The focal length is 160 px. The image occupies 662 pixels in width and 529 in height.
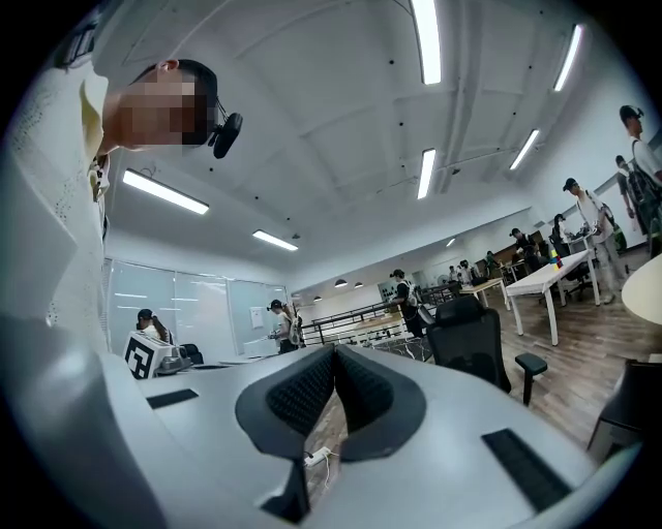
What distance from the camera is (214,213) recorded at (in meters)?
3.207

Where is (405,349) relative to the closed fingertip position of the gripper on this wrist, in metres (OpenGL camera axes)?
(0.744, -0.774, -1.236)

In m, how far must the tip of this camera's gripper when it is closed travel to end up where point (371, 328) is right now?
3.728

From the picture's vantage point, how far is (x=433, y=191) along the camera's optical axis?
13.226ft

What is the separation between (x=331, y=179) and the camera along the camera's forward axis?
3403 millimetres

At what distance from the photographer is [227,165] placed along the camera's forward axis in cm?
234.7

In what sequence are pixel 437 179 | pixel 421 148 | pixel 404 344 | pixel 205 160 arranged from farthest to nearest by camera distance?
pixel 437 179, pixel 421 148, pixel 205 160, pixel 404 344

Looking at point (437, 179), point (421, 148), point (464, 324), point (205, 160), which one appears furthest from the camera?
point (437, 179)

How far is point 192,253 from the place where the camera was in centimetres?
308.5

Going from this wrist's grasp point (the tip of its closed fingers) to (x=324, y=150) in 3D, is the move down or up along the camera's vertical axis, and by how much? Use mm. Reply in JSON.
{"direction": "up", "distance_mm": 2381}

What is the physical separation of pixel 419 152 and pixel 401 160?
465 mm

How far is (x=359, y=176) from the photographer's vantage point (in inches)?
135.68

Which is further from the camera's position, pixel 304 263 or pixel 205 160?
pixel 304 263

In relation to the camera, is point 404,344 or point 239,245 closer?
point 404,344

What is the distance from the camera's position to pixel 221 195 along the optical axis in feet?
9.463

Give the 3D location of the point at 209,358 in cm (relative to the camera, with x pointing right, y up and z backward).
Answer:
(-260.0, -195.6, -250.5)

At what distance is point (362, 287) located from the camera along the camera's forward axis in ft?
21.727

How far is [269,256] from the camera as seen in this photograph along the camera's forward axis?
5.181 metres

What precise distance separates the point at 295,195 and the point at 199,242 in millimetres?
2811

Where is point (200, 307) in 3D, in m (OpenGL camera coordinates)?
(-2.937, -0.918, -2.797)

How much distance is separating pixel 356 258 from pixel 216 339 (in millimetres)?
4301

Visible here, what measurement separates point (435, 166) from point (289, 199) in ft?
13.079

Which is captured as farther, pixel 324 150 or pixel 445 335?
pixel 324 150

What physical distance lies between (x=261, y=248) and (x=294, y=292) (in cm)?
192.8

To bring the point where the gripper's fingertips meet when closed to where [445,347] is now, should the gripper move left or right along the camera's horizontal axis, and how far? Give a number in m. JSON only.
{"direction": "right", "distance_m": 0.877}

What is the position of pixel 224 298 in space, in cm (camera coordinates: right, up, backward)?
(-261.7, -78.0, -333.8)

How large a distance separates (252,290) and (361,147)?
14.743ft
